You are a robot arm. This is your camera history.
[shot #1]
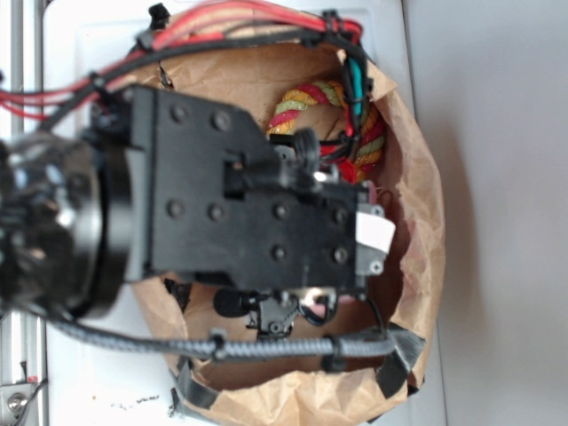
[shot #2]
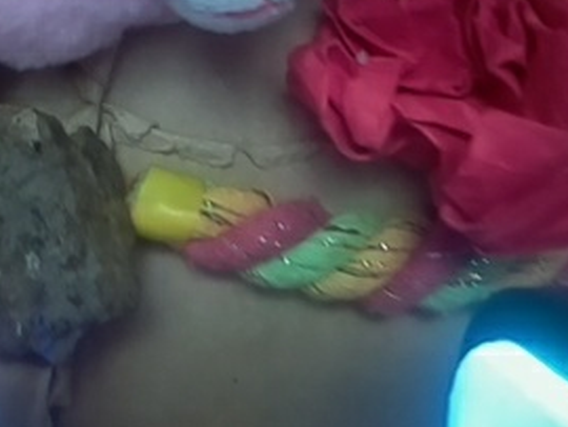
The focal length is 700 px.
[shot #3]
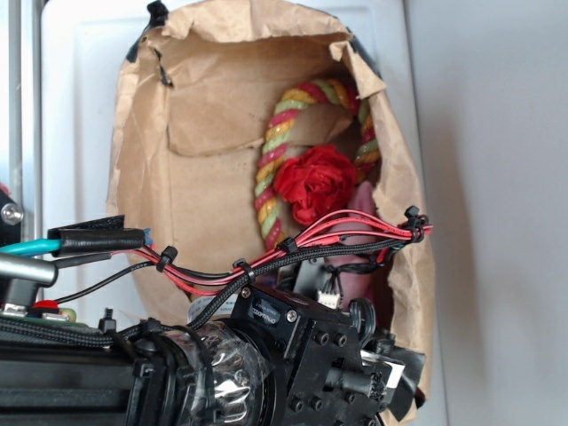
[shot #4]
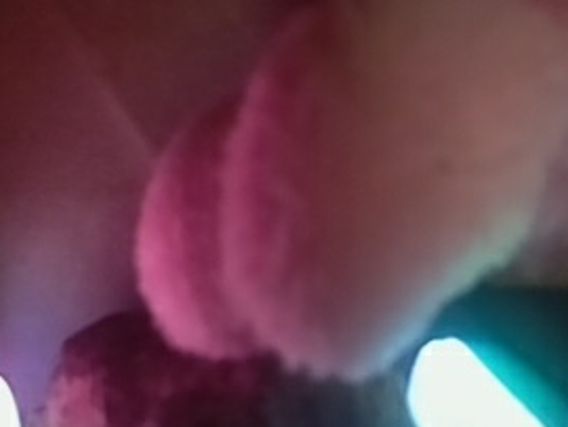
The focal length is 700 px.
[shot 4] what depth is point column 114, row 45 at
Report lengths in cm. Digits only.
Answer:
6.6
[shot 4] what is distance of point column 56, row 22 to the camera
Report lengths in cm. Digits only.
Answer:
6.4
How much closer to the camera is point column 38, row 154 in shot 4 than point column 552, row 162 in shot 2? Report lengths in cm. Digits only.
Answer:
2.5
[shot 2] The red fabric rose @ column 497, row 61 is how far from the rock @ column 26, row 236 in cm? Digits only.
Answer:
7.1
